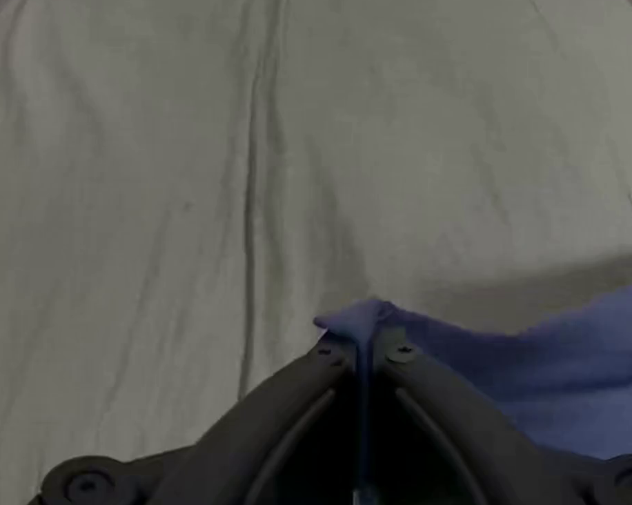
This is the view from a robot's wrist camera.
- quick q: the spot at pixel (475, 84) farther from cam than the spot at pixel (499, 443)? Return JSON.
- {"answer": true}
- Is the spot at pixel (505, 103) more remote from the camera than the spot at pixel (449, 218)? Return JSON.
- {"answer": true}
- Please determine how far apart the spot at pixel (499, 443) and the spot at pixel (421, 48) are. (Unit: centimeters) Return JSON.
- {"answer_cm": 30.2}
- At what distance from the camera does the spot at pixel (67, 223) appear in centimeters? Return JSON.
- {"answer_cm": 21.3}
